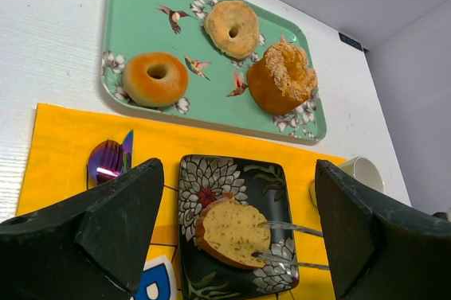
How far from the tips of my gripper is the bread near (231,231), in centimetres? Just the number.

29.8

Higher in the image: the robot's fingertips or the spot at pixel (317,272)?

the robot's fingertips

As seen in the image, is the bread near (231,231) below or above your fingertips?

below

